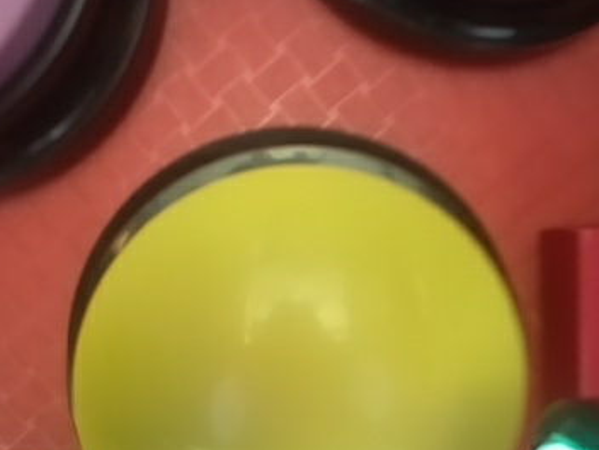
Q1. When you look at this picture and think about how far things are from the camera, which would you say is nearer, the spot at pixel 378,29 or the yellow button near 300,380?
A1. the yellow button near 300,380

Q2. Give me the depth of the spot at pixel 94,249. I need it in m. No need to be exact.
A2. 0.10 m

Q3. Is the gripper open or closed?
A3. This cannot be determined, because no gripper fingers or jaws are clearly visible in the photo.

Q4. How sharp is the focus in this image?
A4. The image is rather blurry, with soft edges and little fine detail.

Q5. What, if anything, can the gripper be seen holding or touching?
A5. No gripper is clearly visible in the photo, so it cannot be seen holding or touching anything.

